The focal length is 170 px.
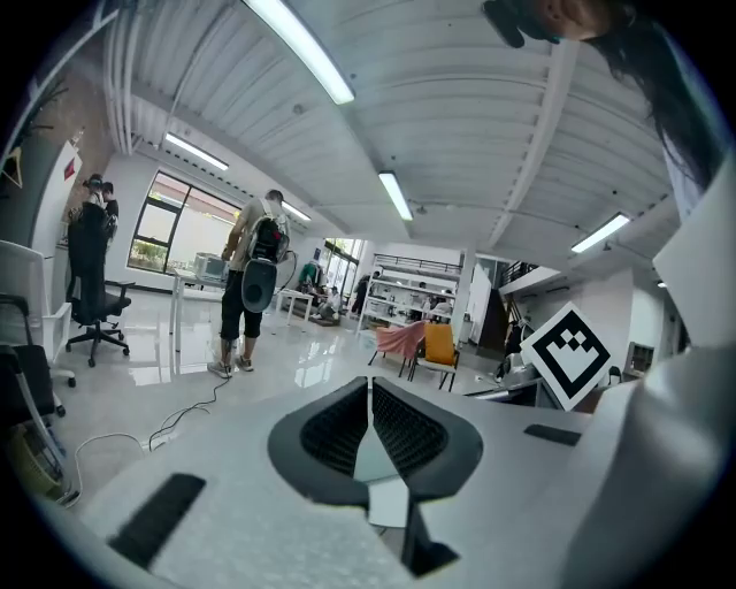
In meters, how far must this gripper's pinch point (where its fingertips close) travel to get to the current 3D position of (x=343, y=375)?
2.160

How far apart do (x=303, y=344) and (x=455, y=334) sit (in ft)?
9.973

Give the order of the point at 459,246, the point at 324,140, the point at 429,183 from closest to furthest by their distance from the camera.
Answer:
1. the point at 324,140
2. the point at 429,183
3. the point at 459,246

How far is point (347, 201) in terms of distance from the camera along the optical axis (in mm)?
3505

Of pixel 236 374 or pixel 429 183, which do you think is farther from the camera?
pixel 429 183

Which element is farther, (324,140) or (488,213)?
(488,213)

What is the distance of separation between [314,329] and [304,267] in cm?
232.6

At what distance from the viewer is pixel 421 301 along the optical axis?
3.763m

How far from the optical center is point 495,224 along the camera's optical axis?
2.803 m

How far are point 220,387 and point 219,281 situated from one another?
1.176 meters

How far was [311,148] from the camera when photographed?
206.5 centimetres

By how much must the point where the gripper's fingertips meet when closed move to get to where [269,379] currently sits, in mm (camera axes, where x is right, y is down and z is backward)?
(-985, 807, -1382)

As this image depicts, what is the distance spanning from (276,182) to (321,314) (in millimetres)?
3271

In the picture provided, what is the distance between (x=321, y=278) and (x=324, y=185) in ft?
9.167

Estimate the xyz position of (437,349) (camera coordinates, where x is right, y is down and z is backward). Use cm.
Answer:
(82.8, 67.6, -194.4)

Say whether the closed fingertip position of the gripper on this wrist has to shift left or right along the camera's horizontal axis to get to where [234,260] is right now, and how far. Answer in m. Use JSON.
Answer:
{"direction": "left", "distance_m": 1.154}

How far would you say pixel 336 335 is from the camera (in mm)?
3696

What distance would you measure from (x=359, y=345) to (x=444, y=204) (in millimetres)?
3048

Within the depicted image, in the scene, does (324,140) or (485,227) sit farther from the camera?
(485,227)

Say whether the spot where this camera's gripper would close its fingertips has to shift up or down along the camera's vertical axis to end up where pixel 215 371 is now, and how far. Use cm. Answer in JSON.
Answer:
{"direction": "down", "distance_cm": 66.3}

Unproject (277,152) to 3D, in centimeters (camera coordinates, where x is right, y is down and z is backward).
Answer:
(-145.1, -225.4, -215.7)

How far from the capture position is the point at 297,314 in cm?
462.9

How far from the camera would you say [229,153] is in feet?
6.184

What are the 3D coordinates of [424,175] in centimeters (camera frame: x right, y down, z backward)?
(83.1, -172.1, -220.6)

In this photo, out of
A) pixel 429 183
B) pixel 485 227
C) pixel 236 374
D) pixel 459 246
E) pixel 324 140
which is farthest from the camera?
pixel 459 246

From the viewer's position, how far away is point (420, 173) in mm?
2192

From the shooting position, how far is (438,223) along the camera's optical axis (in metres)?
3.474
